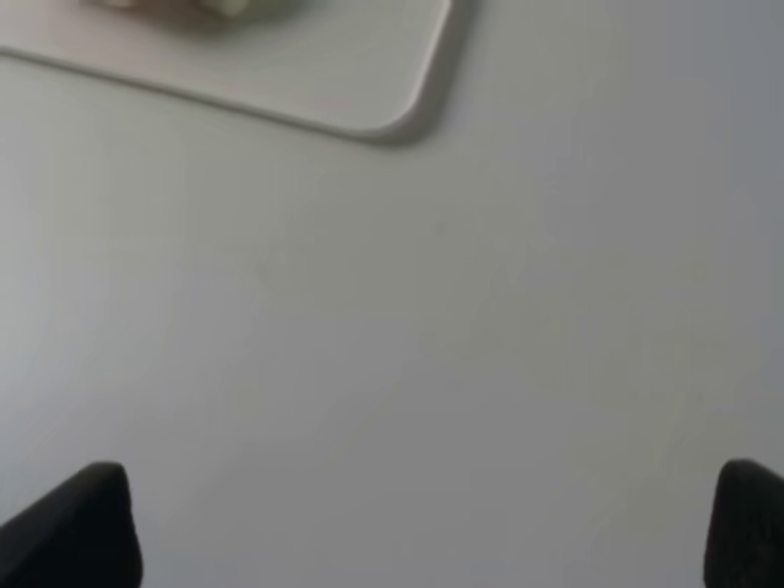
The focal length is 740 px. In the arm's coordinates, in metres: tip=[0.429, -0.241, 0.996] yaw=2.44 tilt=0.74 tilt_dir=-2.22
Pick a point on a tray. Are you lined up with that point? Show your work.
Tray: pixel (369, 93)
Spot straight below the gripper: (406, 536)
Error right in the picture ~ -0.019 m
Error up in the picture ~ 0.261 m
Picture right, in the arm's axes = (cos(yaw), sin(yaw)) = (cos(2.44), sin(2.44)) = (-0.764, 0.645)
Picture up, in the arm's axes = (-sin(yaw), cos(yaw)) = (-0.645, -0.764)
Move = error right * picture right + error up * picture up = -0.019 * (-0.764, 0.645) + 0.261 * (-0.645, -0.764) = (-0.154, -0.212) m
Goal = tip + move = (0.429, -0.241) + (-0.154, -0.212) = (0.275, -0.453) m
Distance to move = sqrt((-0.154)**2 + (-0.212)**2) = 0.262 m
Lined up (within 0.02 m)? 0.262 >= 0.02, so no
